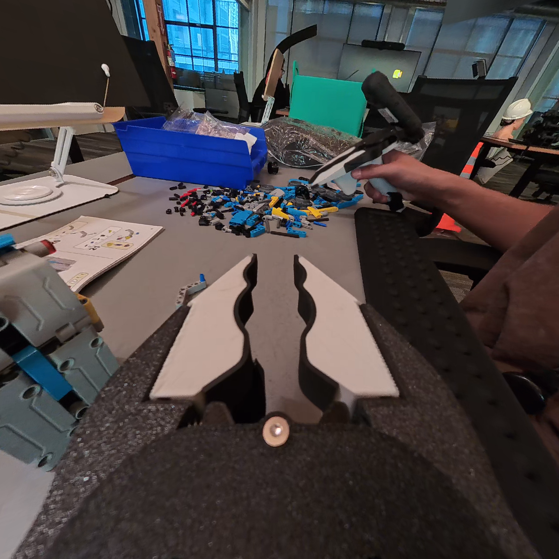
(1) Depth-wise, the blue pin near (202, 278) or the blue bin near (193, 151): which comes first?
Solution: The blue pin
(2) I'd like the distance from the camera to the black perforated mat near (408, 287). Give it in mm.
Solution: ~272mm
(3) how much behind the open instruction booklet near (100, 242) is pixel (107, 199)
Give it in mm.
Solution: ~114mm
